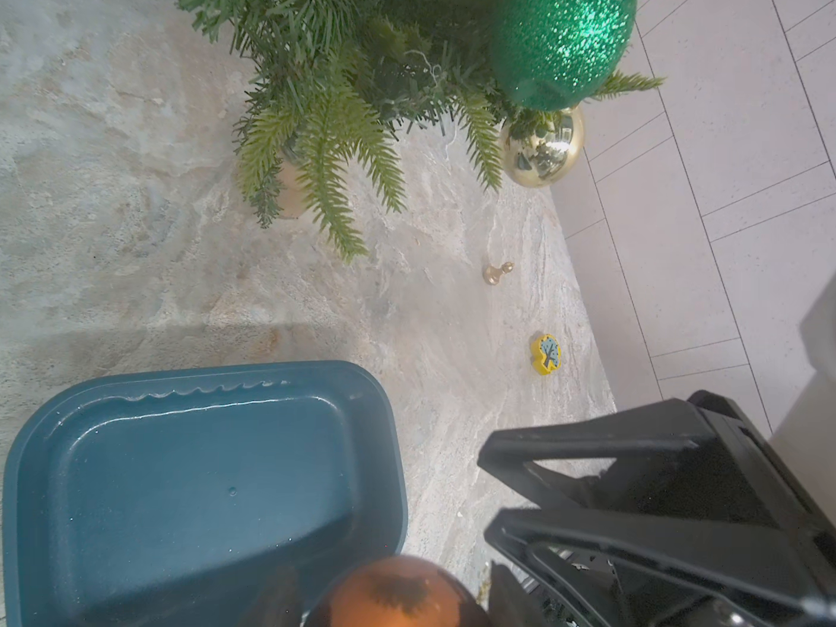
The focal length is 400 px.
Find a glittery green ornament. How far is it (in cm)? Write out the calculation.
Pixel: (565, 20)
Opposite edges: (491, 44), (625, 44)
Size in the image = 625 - 491 = 134 px
Real size ≈ 5.4 cm
Distance = focal length × real size / size in the image = 400 × 5.4 / 134 = 16.1 cm
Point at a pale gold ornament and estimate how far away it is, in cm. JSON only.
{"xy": [537, 159], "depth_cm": 26.5}
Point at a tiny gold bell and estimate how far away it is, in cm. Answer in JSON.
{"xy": [493, 272], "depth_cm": 54.7}
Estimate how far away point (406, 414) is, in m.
0.42
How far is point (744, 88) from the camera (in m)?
0.52
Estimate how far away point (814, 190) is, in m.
0.49
